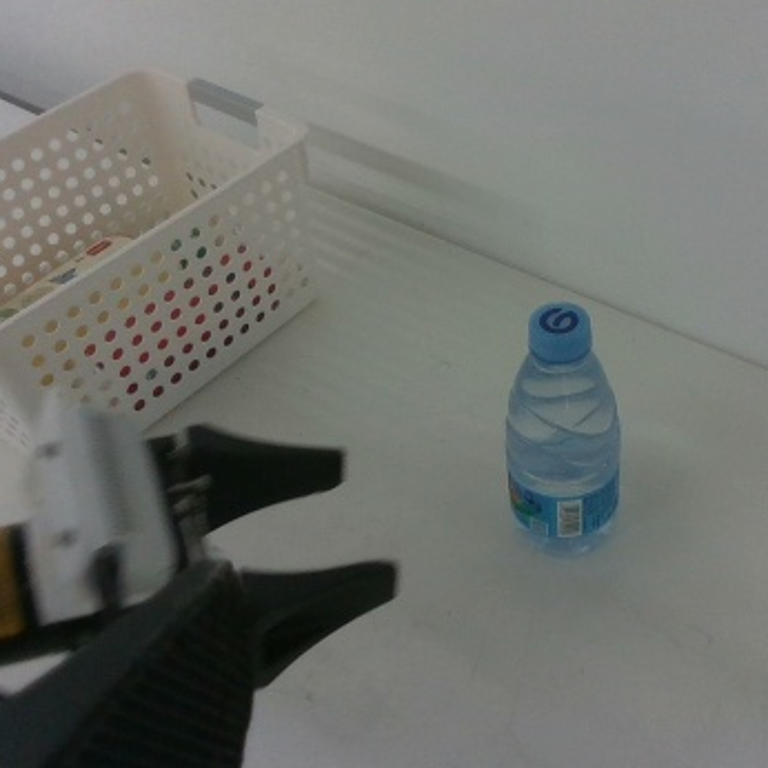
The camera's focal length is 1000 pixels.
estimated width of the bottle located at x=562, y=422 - 5.9 cm
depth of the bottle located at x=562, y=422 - 51.9 cm
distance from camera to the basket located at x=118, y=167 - 77.5 cm
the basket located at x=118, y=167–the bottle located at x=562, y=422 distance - 45.0 cm
